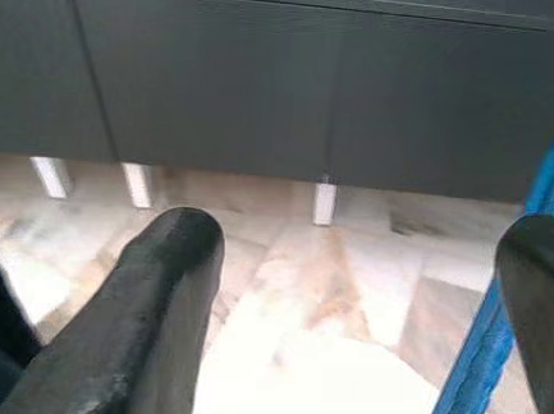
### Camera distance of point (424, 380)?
86.5 cm

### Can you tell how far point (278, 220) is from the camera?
111.2 cm

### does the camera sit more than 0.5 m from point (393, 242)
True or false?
true

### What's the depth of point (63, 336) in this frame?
6.5 cm

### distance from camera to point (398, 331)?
93.1 cm

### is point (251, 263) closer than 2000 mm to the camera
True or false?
true

